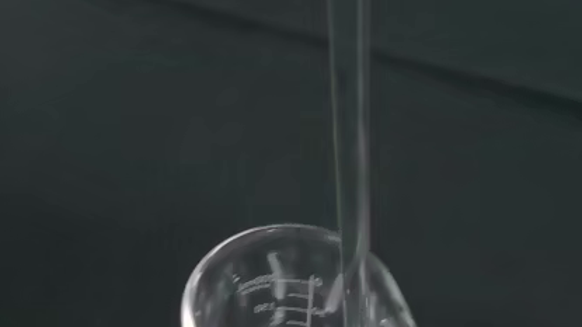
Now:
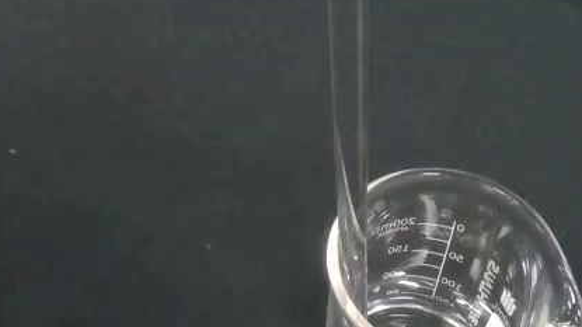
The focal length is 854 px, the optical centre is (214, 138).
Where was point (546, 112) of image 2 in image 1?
[414, 180]
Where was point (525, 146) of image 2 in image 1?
[396, 212]
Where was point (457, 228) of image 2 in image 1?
[315, 282]
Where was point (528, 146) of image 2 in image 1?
[398, 211]
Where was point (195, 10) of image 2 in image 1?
[86, 98]
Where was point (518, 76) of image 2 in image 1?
[388, 147]
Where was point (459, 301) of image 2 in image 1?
out of view
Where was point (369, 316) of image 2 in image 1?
out of view
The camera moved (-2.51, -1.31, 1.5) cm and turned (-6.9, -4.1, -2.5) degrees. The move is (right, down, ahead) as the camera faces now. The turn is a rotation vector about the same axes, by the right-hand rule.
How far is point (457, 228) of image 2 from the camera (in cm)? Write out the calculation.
In image 1: (315, 282)
Lens distortion: small
With the camera's turn undone = (315, 282) rotated by (6.9, 4.1, 2.5) degrees = (372, 184)
Shift in x = 372 − 457 = -85 px
Pixels from centre = 372 − 214 = 158 px
Depth = (focal length × move right − pixels from centre × move ahead) ÷ shift = (854 × (-2.51) − 158 × 1.5) ÷ (-85) = (-2143.54 − 237) ÷ (-85) = -2380.54 ÷ (-85) = 28.0 cm
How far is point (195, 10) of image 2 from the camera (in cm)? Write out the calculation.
In image 1: (86, 98)
Lens distortion: small
With the camera's turn undone = (86, 98) rotated by (6.9, 4.1, 2.5) degrees = (151, -10)
Shift in x = 151 − 195 = -44 px
Pixels from centre = 151 − 214 = -63 px
Depth = (focal length × move right − pixels from centre × move ahead) ÷ shift = (854 × (-2.51) − (-63) × 1.5) ÷ (-44) = (-2143.54 − (-94.5)) ÷ (-44) = -2049.04 ÷ (-44) = 46.6 cm
